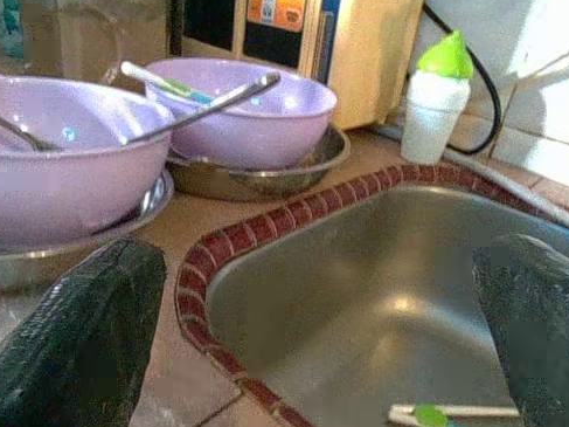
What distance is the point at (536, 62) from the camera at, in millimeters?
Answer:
Its depth is about 437 millimeters.
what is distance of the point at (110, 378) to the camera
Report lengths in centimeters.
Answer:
The camera is 7.1 centimeters from the point at (110, 378).
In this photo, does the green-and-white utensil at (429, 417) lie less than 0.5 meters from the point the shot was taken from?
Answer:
yes
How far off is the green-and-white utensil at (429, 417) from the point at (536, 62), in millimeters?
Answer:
Around 331 millimeters, point to point.
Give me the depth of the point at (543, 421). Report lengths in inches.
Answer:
It's roughly 3.0 inches from the lens.
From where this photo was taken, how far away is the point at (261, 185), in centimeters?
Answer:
Around 30.8 centimeters.
